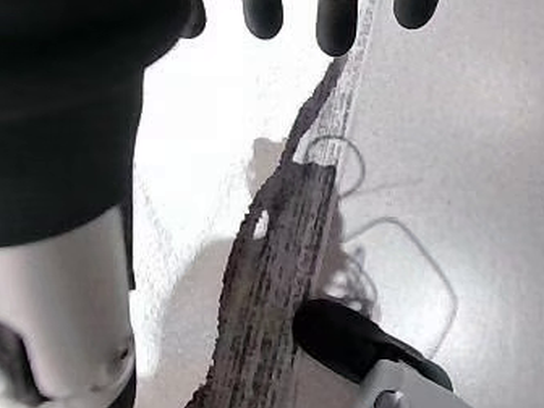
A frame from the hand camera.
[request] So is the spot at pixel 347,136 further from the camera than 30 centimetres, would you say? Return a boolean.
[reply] True
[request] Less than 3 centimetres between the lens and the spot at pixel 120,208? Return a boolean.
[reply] False
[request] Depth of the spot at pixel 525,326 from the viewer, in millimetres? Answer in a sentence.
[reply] From where the picture was taken, the spot at pixel 525,326 is about 615 millimetres away.
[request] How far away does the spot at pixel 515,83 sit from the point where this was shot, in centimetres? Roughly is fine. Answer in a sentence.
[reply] The distance from the camera to the spot at pixel 515,83 is 64 centimetres.
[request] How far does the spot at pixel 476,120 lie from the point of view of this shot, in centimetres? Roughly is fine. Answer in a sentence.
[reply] In camera coordinates, the spot at pixel 476,120 has a depth of 63 centimetres.
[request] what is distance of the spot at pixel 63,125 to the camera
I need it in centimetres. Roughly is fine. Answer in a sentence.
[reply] The spot at pixel 63,125 lies at roughly 6 centimetres from the camera.
